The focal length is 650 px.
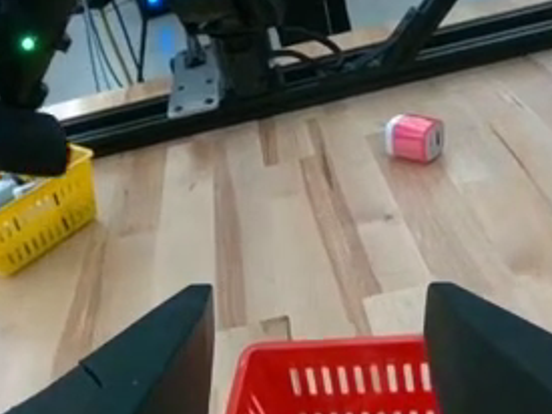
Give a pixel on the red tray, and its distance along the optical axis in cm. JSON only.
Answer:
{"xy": [320, 372], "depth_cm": 27.9}

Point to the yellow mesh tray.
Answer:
[7,216]

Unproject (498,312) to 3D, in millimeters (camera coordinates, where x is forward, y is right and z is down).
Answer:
(92, 31, 15)

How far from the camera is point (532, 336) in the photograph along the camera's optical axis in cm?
8.4

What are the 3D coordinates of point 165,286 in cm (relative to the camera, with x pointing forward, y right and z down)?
(42.7, -7.2, 5.2)

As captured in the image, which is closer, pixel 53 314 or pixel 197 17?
pixel 53 314

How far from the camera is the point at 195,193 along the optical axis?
51.9 cm

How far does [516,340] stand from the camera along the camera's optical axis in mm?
82

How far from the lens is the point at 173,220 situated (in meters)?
0.495

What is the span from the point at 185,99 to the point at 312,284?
291mm

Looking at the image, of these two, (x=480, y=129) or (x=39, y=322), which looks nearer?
(x=39, y=322)

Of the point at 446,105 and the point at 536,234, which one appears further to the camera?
the point at 446,105

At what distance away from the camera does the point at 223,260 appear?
17.26 inches

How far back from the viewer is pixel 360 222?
44.1cm

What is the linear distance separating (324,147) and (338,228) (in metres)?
0.117

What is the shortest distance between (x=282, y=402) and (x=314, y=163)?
26.3 centimetres

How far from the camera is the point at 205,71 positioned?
65.3cm

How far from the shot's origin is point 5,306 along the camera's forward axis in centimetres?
44.8
